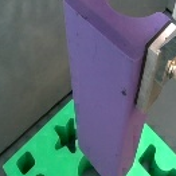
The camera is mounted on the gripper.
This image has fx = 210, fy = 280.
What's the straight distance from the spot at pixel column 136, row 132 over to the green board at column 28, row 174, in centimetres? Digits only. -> 23.3
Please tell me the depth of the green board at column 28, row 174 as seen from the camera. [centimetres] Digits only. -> 34.8
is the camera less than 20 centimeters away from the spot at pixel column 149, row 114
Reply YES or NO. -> NO
